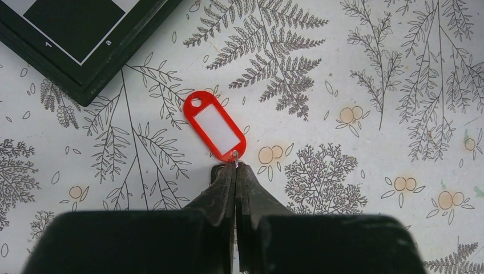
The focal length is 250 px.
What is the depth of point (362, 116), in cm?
16.3
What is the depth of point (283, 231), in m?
0.031
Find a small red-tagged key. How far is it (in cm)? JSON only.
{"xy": [216, 128], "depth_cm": 15.3}
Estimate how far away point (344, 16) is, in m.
0.159
